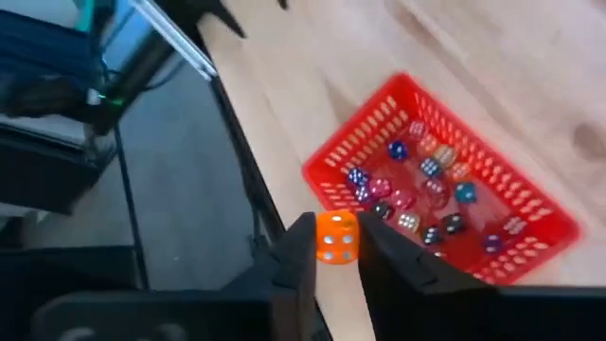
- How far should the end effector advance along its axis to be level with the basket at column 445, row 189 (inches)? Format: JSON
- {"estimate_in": 5.0}
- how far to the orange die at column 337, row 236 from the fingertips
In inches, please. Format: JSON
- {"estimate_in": 0.5}
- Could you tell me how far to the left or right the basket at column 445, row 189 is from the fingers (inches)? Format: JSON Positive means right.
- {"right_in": 3.8}
